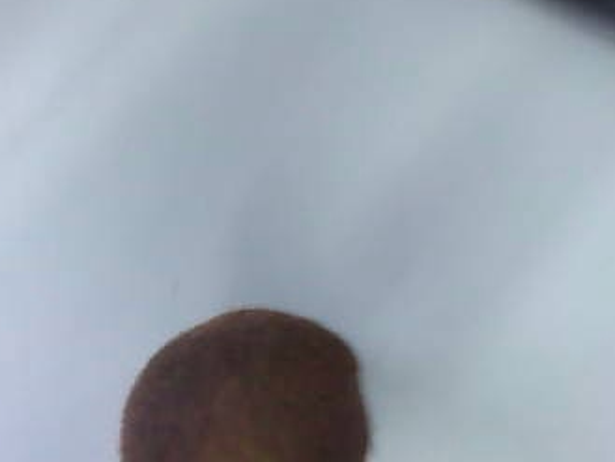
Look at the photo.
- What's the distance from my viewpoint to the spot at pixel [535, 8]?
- Maybe 29.1 centimetres.
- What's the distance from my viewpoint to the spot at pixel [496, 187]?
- Maybe 28.9 centimetres.
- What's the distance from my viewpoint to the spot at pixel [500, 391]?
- Maybe 28.4 centimetres.
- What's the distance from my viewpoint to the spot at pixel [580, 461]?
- Maybe 28.1 centimetres.
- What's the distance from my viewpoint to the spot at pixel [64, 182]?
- Maybe 29.9 centimetres.
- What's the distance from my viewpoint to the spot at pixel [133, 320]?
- Maybe 29.4 centimetres.
